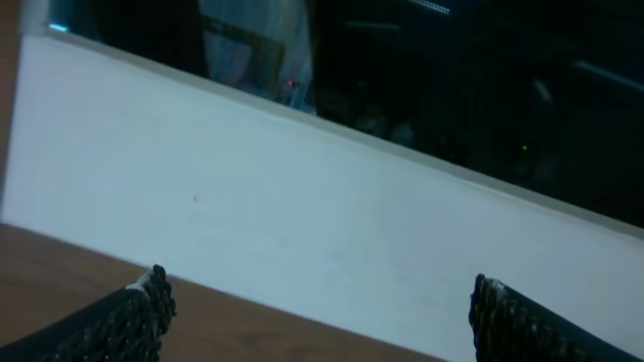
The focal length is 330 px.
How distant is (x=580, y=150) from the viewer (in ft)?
2.041

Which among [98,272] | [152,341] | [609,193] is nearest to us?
[152,341]

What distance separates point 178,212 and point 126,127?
0.601 feet

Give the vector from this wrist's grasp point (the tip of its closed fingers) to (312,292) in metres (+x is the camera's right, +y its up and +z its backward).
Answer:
(-0.023, -0.186, -0.551)

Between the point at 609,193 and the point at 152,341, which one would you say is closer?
the point at 152,341

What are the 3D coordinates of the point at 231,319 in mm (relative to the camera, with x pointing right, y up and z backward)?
(-166, -247, -583)

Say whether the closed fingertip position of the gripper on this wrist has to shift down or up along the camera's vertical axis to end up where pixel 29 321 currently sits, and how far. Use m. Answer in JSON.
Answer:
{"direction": "down", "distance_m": 0.159}

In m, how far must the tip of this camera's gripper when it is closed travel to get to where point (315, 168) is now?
0.513

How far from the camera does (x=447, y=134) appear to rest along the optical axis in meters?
0.620

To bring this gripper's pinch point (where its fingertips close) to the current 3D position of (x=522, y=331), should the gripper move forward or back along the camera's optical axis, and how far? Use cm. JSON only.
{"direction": "back", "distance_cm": 1.8}

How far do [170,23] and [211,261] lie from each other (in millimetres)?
452

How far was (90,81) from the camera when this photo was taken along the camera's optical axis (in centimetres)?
58.6

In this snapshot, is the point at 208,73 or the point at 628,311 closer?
the point at 208,73

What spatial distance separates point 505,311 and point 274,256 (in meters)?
0.580

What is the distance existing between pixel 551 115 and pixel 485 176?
0.171 meters

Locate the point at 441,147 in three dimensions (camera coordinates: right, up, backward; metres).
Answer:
(0.223, 0.065, -0.624)

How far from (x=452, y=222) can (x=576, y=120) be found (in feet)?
0.997

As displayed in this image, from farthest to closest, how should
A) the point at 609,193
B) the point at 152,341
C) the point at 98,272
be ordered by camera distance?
the point at 609,193, the point at 98,272, the point at 152,341

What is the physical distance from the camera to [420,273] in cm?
63.6

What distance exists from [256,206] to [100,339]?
55.4 centimetres

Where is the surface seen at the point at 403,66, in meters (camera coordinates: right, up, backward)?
(0.144, 0.210, -0.600)

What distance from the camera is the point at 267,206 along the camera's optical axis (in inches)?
24.31

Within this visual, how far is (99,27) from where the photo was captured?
0.592 metres

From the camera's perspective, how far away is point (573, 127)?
61.4 centimetres

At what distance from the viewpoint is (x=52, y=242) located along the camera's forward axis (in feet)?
2.016

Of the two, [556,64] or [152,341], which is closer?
[152,341]

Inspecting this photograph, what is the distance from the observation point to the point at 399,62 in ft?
1.964
